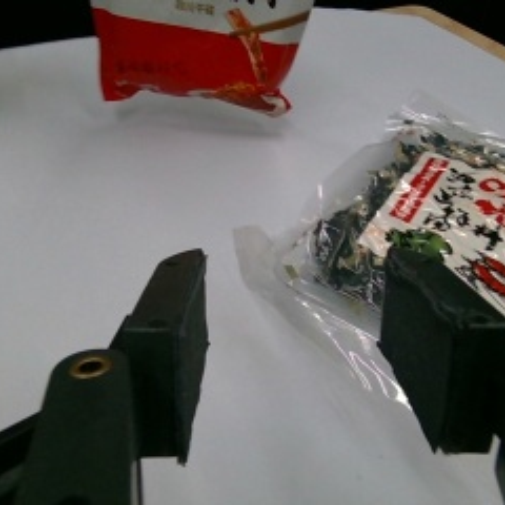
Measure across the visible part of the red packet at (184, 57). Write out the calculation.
Actual span ≈ 13.8 cm
Edge pixels: (99, 57), (293, 57)
Span in the image = 293 - 99 = 194 px
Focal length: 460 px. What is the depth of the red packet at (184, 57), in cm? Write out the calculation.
Depth = focal length × actual span / span in the image = 460 × 13.8 / 194 = 32.7 cm
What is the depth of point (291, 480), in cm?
18.4
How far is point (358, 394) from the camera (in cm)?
21.0
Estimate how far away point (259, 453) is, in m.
0.191
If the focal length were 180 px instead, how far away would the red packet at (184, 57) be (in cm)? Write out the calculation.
Depth = focal length × actual span / span in the image = 180 × 13.8 / 194 = 12.8 cm
